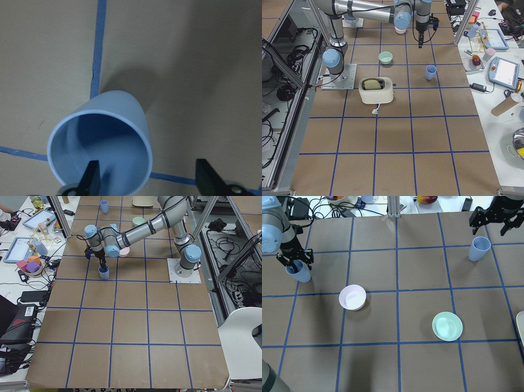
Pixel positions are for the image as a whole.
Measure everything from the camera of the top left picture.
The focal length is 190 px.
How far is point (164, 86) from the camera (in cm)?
22.7
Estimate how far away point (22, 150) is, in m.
0.27
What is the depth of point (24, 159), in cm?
27.1
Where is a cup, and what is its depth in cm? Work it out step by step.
Position in the image: (119, 110)
Opposite edges: (48, 143), (150, 143)
Apparent span = 150 - 48 = 102 px
Actual span ~ 7.6 cm
Distance from the camera = focal length * actual span / apparent span = 190 * 7.6 / 102 = 14.2 cm
